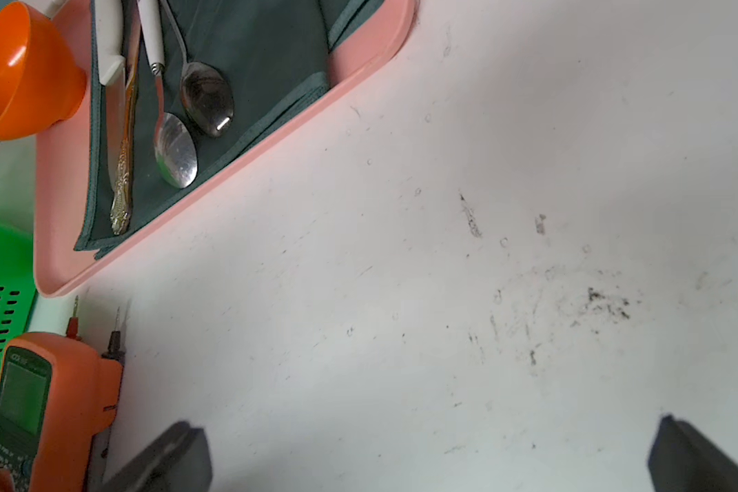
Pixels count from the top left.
Q: Which horizontal direction in the frame should the gripper slide to line up with the pink tray near [62, 265]?
A: left
Q: If I jog the gripper right, will it be heading away from the orange multimeter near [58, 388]?
A: yes
Q: Considering only the image's vertical axis, to reach the pink tray near [62, 265], which way does the orange multimeter need to move?
A: up
